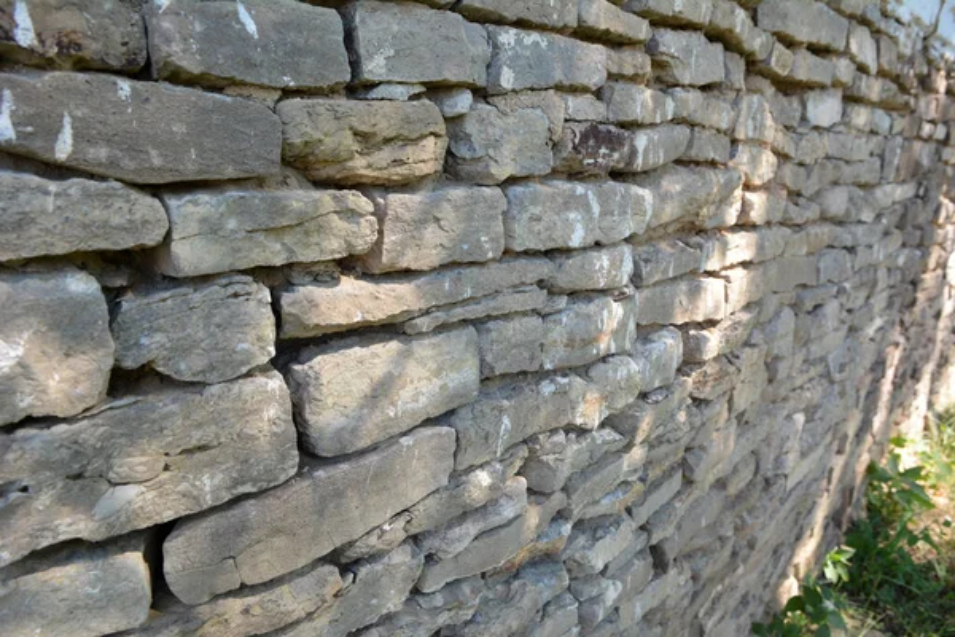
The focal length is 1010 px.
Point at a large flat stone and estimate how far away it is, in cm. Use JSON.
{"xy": [303, 518], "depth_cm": 102.8}
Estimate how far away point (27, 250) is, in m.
0.828
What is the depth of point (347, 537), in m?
1.072
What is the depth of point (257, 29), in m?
0.923
